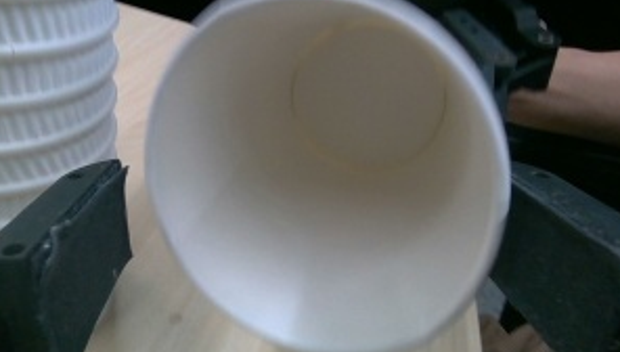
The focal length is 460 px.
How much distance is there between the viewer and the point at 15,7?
0.343 ft

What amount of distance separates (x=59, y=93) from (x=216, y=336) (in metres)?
0.14

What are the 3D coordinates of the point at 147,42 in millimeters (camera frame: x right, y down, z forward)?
(-179, -146, 478)

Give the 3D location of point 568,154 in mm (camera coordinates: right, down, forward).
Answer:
(192, -17, 362)

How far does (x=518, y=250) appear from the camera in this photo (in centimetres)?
8.1

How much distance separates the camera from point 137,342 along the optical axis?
201mm

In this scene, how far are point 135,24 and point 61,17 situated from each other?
0.45 m

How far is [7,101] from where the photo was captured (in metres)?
0.11

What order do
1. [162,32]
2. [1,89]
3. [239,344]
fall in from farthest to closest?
[162,32] > [239,344] > [1,89]

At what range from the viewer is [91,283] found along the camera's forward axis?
0.07 metres

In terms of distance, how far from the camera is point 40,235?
0.06 meters

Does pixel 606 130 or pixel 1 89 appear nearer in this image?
pixel 1 89

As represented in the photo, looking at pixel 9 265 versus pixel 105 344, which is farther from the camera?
pixel 105 344

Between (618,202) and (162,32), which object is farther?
(162,32)

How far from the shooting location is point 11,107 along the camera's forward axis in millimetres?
116

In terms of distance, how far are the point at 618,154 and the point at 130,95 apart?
38.3cm

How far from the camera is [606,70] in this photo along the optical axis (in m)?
0.33

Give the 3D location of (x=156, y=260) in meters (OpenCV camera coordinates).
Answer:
(-0.084, 0.046, 0.241)

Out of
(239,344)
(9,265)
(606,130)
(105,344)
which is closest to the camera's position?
(9,265)

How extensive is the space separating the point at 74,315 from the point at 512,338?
1.099ft

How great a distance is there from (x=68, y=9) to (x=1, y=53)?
0.071ft

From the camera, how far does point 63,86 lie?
0.413 ft
